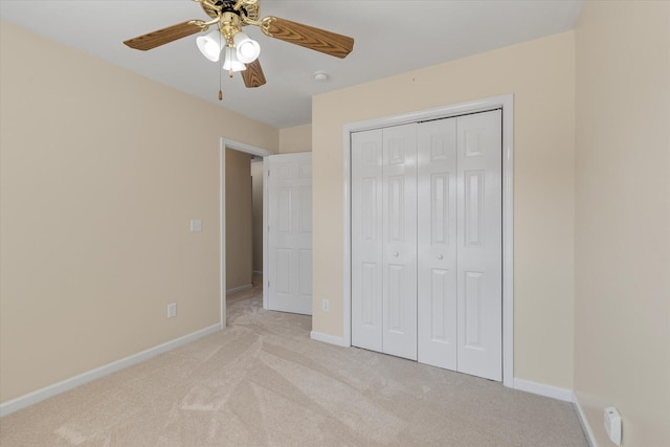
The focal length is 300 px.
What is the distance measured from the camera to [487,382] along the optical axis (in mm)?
2242

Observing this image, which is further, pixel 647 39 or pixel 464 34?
pixel 464 34

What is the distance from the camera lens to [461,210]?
93.7 inches

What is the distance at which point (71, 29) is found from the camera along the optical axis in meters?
1.98

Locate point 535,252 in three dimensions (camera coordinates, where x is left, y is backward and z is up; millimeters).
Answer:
(-1394, -2096, -204)

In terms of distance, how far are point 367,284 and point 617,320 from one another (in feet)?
5.97

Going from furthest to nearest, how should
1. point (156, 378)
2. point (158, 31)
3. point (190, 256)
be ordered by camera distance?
point (190, 256), point (156, 378), point (158, 31)

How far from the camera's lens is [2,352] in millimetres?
1884

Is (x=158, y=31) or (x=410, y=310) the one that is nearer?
(x=158, y=31)

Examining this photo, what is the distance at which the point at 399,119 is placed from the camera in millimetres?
2635

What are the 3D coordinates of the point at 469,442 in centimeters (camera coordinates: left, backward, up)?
(-73, -165, -119)

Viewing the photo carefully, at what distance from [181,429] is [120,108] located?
2440mm

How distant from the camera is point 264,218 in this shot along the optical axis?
13.8 feet

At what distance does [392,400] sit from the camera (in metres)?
2.02

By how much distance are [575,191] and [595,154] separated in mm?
462

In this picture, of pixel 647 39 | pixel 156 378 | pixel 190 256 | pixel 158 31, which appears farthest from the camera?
pixel 190 256

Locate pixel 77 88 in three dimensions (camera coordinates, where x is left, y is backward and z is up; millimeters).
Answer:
(1907, -2236, 1002)

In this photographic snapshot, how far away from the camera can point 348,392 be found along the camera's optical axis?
2123 millimetres

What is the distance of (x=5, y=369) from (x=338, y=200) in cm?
262

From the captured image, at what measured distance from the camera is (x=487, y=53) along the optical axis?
2260 millimetres

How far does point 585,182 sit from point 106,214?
3346 millimetres

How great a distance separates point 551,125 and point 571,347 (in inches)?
58.8
